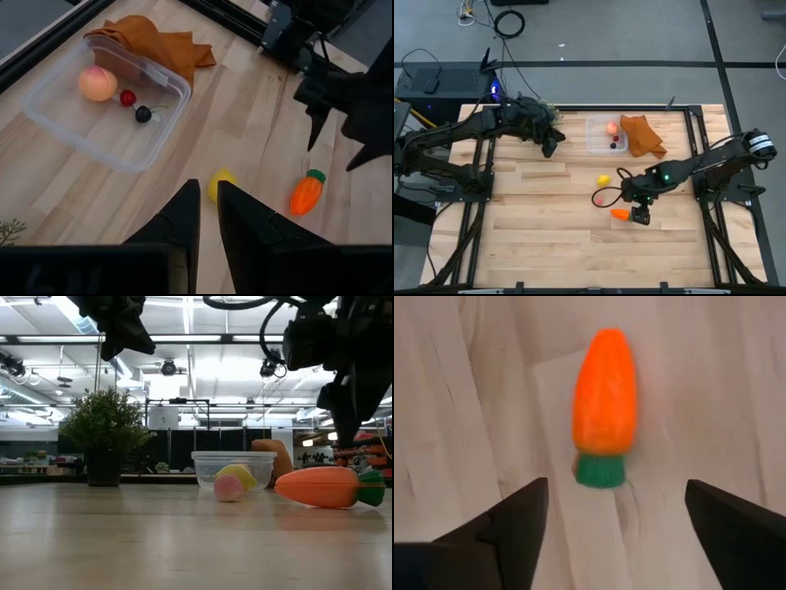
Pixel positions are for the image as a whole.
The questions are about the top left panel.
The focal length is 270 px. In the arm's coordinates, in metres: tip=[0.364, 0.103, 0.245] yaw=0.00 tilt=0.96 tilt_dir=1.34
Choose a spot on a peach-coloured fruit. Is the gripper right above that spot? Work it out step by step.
Peach-coloured fruit: at (99, 83)
Going straight down, the gripper lands at: (130, 276)
Error right in the picture ≈ -0.078 m
Error up in the picture ≈ 0.233 m
Picture right, in the arm's axes = (cos(yaw), sin(yaw)) = (cos(0.00), sin(0.00)) = (1.000, 0.000)
Picture up, in the arm's axes = (-sin(yaw), cos(yaw)) = (0.000, 1.000)
Move = error right × picture right + error up × picture up = -0.078 × (1.000, 0.000) + 0.233 × (0.000, 1.000) = (-0.078, 0.233) m
Target = tip + move = (0.364, 0.103) + (-0.078, 0.233) = (0.286, 0.336) m
Length of the move = √((-0.078)² + 0.233²) = 0.246 m
Lined up (within 0.02 m)? 0.246 ≥ 0.02, so no
